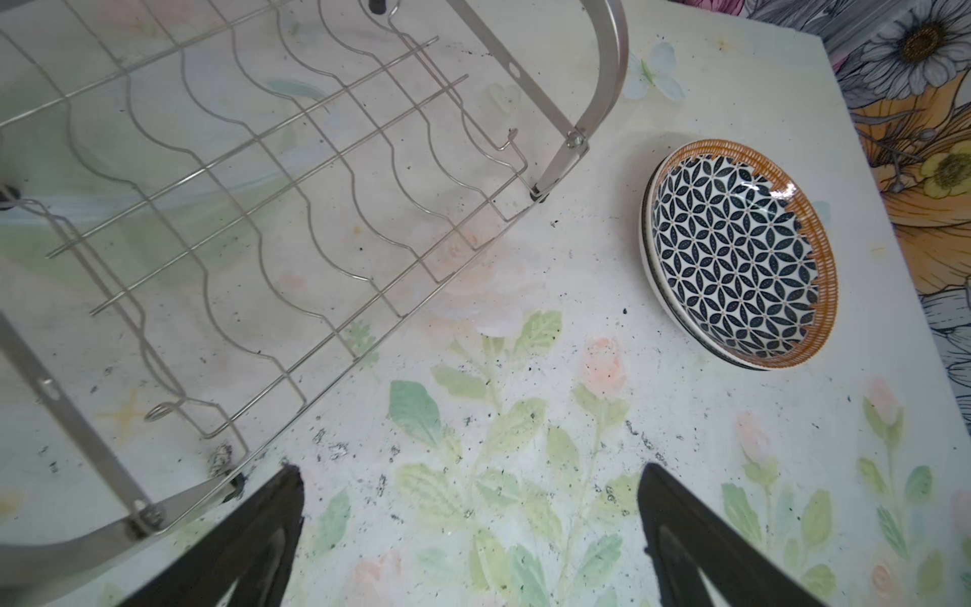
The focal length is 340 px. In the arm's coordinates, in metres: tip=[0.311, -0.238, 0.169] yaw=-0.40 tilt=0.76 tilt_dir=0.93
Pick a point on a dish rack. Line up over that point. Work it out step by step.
Dish rack: pixel (170, 205)
Going straight down, the gripper lands at: (425, 429)
Error right in the image ≈ -0.185 m
Error up in the image ≈ 0.143 m
Image right, in the arm's axes = (cos(yaw), sin(yaw)) = (cos(-0.40), sin(-0.40)) = (0.921, -0.389)
Image up, in the arm's axes = (-sin(yaw), cos(yaw)) = (0.389, 0.921)
Move = error right × image right + error up × image up = -0.185 × (0.921, -0.389) + 0.143 × (0.389, 0.921) = (-0.115, 0.204) m
Target = tip + move = (0.311, -0.238) + (-0.115, 0.204) = (0.196, -0.034) m
Distance to move = √((-0.115)² + 0.204²) = 0.234 m
Lined up before moving (within 0.02 m)? 0.234 ≥ 0.02, so no
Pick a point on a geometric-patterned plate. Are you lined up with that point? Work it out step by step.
Geometric-patterned plate: pixel (736, 256)
Going straight down, the gripper lands at: (425, 429)
Error right in the image ≈ 0.305 m
Error up in the image ≈ 0.147 m
Image right, in the arm's axes = (cos(yaw), sin(yaw)) = (cos(-0.40), sin(-0.40)) = (0.921, -0.389)
Image up, in the arm's axes = (-sin(yaw), cos(yaw)) = (0.389, 0.921)
Move = error right × image right + error up × image up = 0.305 × (0.921, -0.389) + 0.147 × (0.389, 0.921) = (0.338, 0.017) m
Target = tip + move = (0.311, -0.238) + (0.338, 0.017) = (0.649, -0.221) m
Distance to move = √(0.338² + 0.017²) = 0.338 m
Lined up (within 0.02 m)? 0.338 ≥ 0.02, so no
